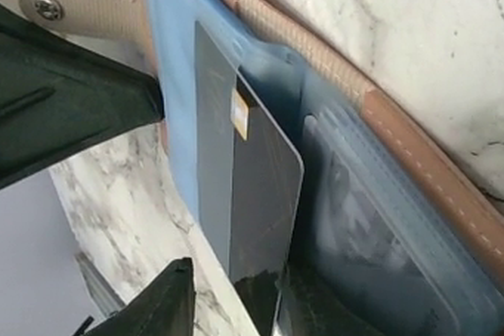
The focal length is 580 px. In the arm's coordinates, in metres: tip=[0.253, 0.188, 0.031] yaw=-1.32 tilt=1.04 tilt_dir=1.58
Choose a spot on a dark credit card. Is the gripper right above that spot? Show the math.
Dark credit card: pixel (252, 193)
Where the gripper would land: (269, 259)
Error right in the picture ~ -0.009 m
Error up in the picture ~ 0.016 m
Picture right, in the arm's axes = (cos(yaw), sin(yaw)) = (cos(-1.32), sin(-1.32)) = (0.248, -0.969)
Picture up, in the arm's axes = (-sin(yaw), cos(yaw)) = (0.969, 0.248)
Move = error right * picture right + error up * picture up = -0.009 * (0.248, -0.969) + 0.016 * (0.969, 0.248) = (0.013, 0.013) m
Target = tip + move = (0.253, 0.188) + (0.013, 0.013) = (0.266, 0.201) m
Length of the move = sqrt(0.013**2 + 0.013**2) = 0.018 m
Lined up (within 0.02 m)? 0.018 < 0.02, so yes
